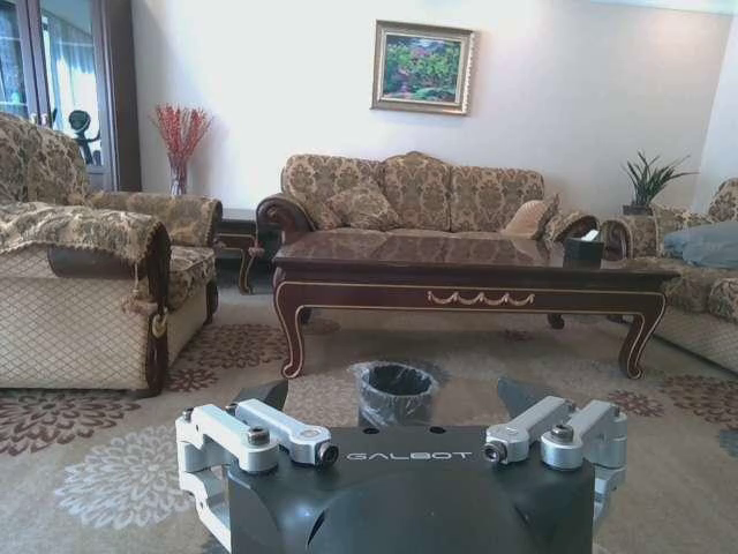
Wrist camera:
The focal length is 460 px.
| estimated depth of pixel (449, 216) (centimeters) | 357 |
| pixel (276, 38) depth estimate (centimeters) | 344 |
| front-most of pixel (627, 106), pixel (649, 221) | pixel (649, 221) |
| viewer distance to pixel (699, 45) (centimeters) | 379 |
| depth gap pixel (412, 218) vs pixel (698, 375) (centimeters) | 138 |
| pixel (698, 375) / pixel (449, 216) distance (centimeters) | 196 |
